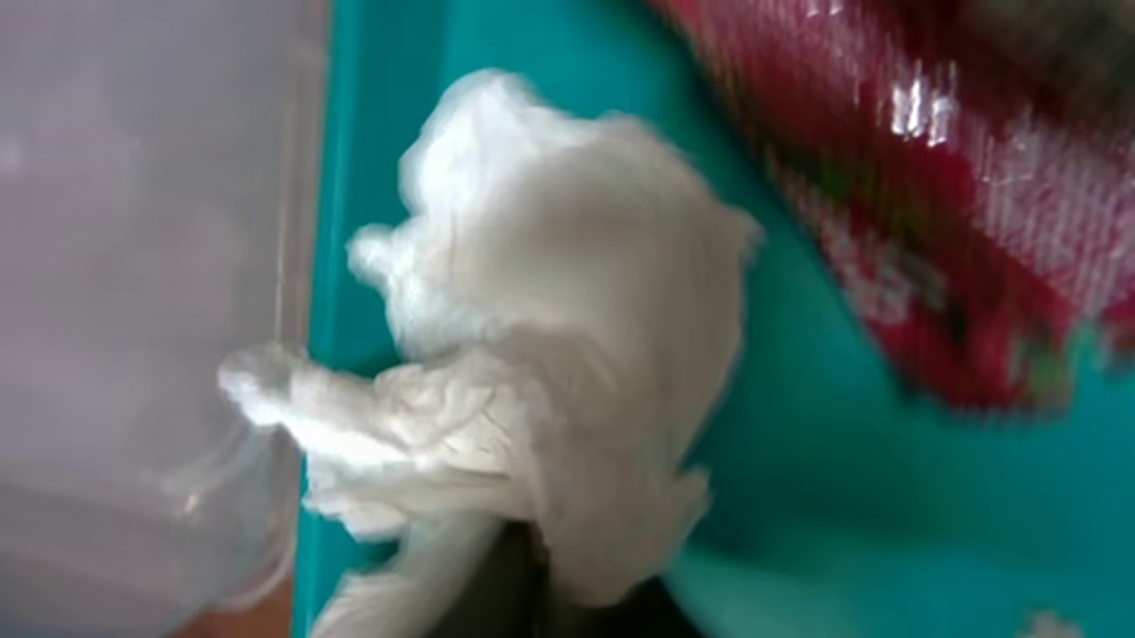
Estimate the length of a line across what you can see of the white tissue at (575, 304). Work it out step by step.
Physical span ≈ 7.2 cm
Edges: (390, 532), (688, 167)
Apparent span = √((688 − 390)² + (532 − 167)²) = 471 px
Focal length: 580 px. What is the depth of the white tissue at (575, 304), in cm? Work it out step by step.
Depth = focal length × physical span / apparent span = 580 × 7.2 / 471 = 8.9 cm
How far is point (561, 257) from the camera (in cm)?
8.7
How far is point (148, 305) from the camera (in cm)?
13.4
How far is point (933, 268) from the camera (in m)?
0.075
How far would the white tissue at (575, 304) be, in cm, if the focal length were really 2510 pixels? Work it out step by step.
Depth = focal length × physical span / apparent span = 2510 × 7.2 / 471 = 38.4 cm
